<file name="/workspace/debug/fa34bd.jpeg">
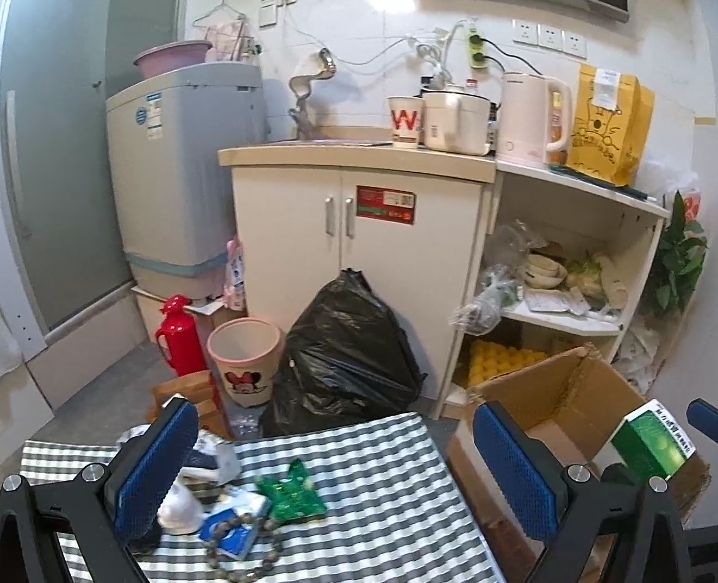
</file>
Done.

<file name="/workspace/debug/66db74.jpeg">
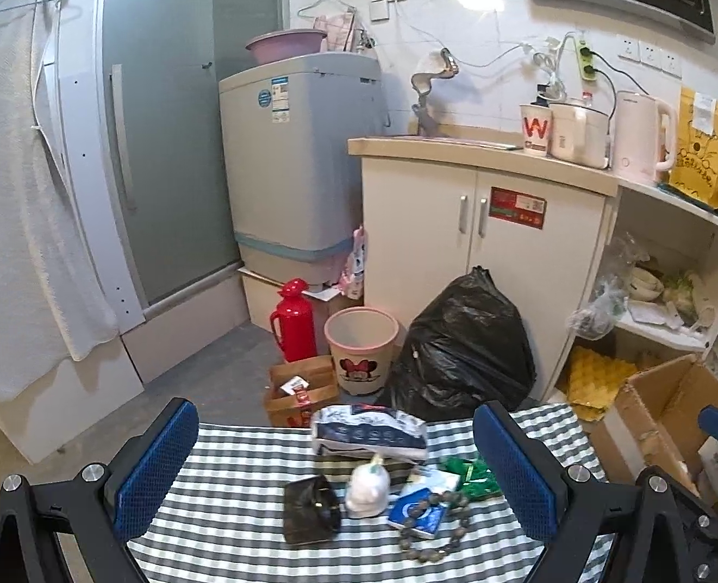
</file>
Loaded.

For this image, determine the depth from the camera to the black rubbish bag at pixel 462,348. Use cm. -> ~83.7 cm
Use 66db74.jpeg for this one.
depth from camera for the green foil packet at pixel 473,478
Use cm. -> ~29.6 cm
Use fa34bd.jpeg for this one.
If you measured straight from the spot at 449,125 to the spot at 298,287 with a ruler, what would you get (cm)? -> ~61.5 cm
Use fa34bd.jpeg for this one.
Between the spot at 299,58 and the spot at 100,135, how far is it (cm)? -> ~81.6 cm
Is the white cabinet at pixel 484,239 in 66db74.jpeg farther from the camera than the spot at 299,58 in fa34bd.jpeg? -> no
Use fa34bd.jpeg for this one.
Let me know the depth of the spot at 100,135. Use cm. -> ~87.6 cm
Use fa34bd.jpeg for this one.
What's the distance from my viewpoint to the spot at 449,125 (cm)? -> ~65.3 cm
